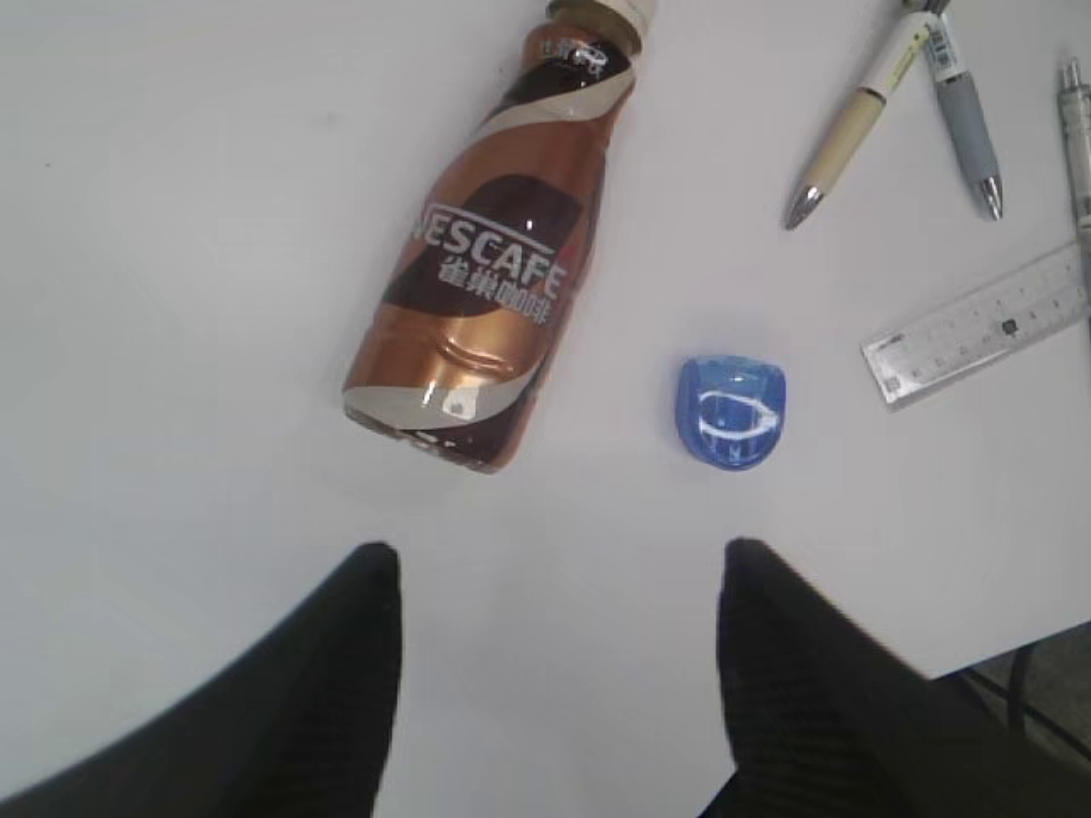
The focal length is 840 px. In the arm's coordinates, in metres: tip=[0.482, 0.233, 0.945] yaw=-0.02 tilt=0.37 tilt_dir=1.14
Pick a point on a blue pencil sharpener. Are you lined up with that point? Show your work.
Blue pencil sharpener: pixel (733, 399)
Where the gripper would land: (487, 472)
Error right in the picture ~ 0.089 m
Error up in the picture ~ 0.021 m
Picture right, in the arm's axes = (cos(yaw), sin(yaw)) = (cos(-0.02), sin(-0.02)) = (1.000, -0.020)
Picture up, in the arm's axes = (-sin(yaw), cos(yaw)) = (0.020, 1.000)
Move = error right * picture right + error up * picture up = 0.089 * (1.000, -0.020) + 0.021 * (0.020, 1.000) = (0.089, 0.019) m
Goal = tip + move = (0.482, 0.233) + (0.089, 0.019) = (0.571, 0.252) m
Distance to move = sqrt(0.089**2 + 0.019**2) = 0.091 m
Lined up (within 0.02 m)? 0.091 >= 0.02, so no
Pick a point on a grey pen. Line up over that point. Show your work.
Grey pen: pixel (957, 89)
Where the gripper would land: (487, 472)
Error right in the picture ~ 0.175 m
Error up in the picture ~ 0.136 m
Picture right, in the arm's axes = (cos(yaw), sin(yaw)) = (cos(-0.02), sin(-0.02)) = (1.000, -0.020)
Picture up, in the arm's axes = (-sin(yaw), cos(yaw)) = (0.020, 1.000)
Move = error right * picture right + error up * picture up = 0.175 * (1.000, -0.020) + 0.136 * (0.020, 1.000) = (0.178, 0.133) m
Goal = tip + move = (0.482, 0.233) + (0.178, 0.133) = (0.660, 0.366) m
Distance to move = sqrt(0.178**2 + 0.133**2) = 0.222 m
Lined up already (within 0.02 m)? 0.222 >= 0.02, so no
